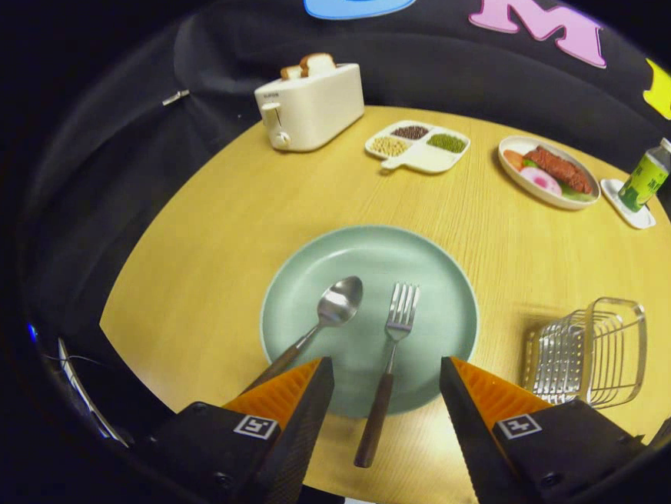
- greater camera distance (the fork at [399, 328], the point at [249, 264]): point at [249, 264]
